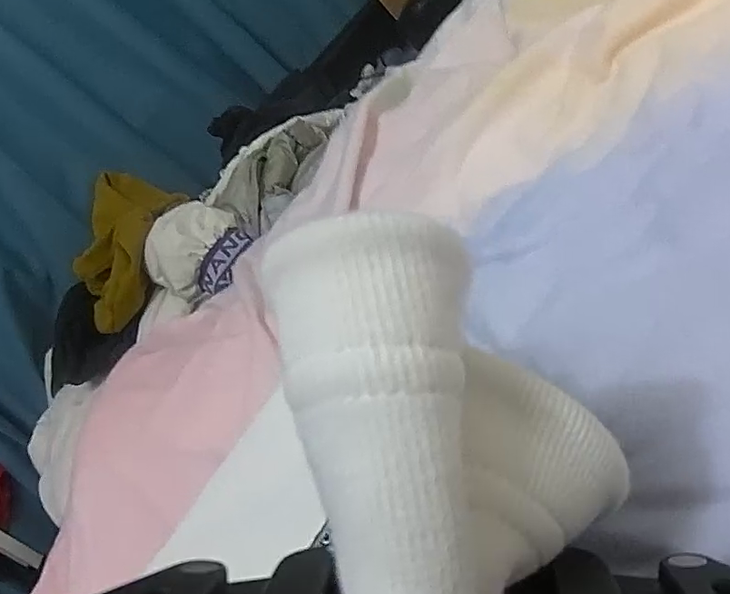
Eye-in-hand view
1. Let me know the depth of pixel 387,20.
approximately 157.7 centimeters
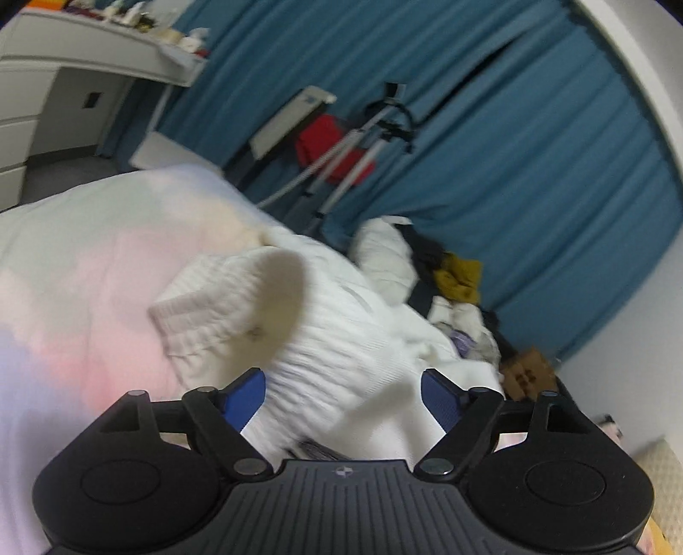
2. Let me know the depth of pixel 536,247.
approximately 162.2 centimeters
